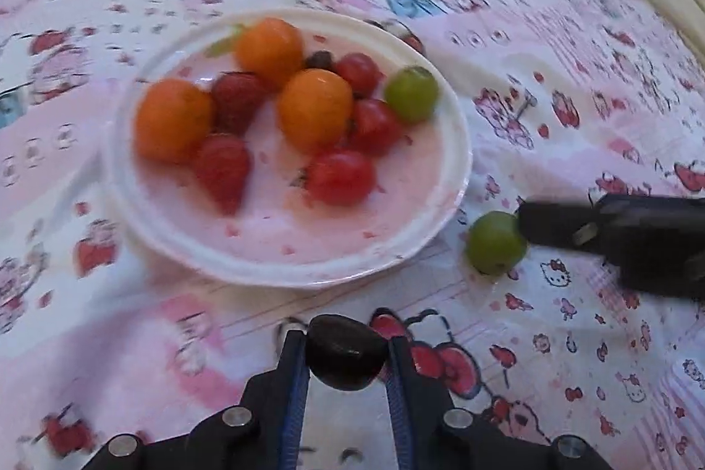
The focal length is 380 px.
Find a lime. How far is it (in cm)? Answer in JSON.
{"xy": [495, 244], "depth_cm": 17.5}
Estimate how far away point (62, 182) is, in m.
0.162
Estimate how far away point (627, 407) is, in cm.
14.5
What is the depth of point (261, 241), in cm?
17.6
